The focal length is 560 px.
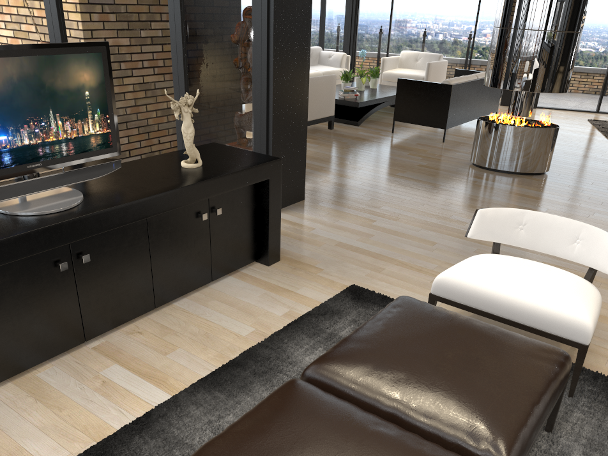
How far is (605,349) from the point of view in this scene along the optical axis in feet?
10.1

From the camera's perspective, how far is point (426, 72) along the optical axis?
1042 centimetres

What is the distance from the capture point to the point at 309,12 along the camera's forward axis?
4.74 meters

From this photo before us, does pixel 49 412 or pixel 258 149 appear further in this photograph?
pixel 258 149

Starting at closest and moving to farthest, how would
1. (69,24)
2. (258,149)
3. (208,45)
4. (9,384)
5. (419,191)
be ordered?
(9,384), (69,24), (208,45), (258,149), (419,191)

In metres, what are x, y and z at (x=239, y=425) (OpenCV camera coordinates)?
(-0.21, 0.63, 1.76)

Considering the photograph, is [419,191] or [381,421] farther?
[419,191]

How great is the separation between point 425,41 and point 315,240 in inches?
358

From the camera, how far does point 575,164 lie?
23.0 ft

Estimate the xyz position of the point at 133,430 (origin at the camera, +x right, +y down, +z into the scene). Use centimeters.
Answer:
(-73, 86, 233)

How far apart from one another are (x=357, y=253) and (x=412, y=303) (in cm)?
167

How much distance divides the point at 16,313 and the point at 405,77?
923cm

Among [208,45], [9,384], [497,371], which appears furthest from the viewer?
[208,45]

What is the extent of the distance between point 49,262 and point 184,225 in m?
0.84

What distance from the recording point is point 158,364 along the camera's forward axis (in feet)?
9.20

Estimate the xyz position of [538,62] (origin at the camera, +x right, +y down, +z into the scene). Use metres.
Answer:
(2.43, -1.70, 6.01)

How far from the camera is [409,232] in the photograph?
465 cm

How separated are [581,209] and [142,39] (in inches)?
163

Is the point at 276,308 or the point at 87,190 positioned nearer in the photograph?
the point at 87,190

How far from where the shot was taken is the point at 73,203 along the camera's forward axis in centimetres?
275

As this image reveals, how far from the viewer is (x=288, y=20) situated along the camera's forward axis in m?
4.55

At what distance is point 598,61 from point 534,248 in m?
8.88

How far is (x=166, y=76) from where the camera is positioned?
3852mm
